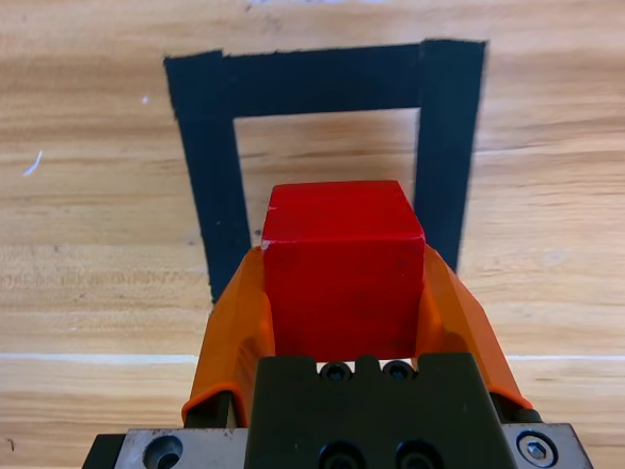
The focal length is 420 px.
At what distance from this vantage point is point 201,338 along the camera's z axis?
193 mm

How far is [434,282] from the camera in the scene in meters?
0.12

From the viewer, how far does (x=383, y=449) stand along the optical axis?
64mm

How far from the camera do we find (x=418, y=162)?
5.82 inches

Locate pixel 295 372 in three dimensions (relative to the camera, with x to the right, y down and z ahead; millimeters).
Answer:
(-3, 26, 78)

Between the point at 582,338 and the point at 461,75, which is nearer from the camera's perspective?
the point at 461,75

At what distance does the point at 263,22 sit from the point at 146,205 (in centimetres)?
8.0

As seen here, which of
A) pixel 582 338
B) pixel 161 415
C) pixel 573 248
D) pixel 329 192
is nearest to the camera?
pixel 329 192

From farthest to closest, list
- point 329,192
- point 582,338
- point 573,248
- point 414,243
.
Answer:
1. point 582,338
2. point 573,248
3. point 329,192
4. point 414,243

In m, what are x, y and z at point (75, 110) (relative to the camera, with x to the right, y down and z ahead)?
(-0.083, -0.044, 0.146)

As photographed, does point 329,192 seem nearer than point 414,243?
No

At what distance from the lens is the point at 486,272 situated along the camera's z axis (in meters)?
0.17

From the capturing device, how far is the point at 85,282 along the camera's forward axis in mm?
182

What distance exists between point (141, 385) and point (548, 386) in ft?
0.65

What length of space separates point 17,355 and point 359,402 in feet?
0.68

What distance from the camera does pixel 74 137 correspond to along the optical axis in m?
0.15

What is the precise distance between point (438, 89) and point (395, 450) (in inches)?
4.38

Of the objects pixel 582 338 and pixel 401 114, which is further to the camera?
pixel 582 338

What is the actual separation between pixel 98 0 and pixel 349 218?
0.10 m

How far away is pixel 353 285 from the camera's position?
111mm

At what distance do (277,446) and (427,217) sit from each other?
0.366ft

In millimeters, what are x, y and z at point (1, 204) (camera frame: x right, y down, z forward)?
(-124, -12, 166)

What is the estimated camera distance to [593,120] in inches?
5.39
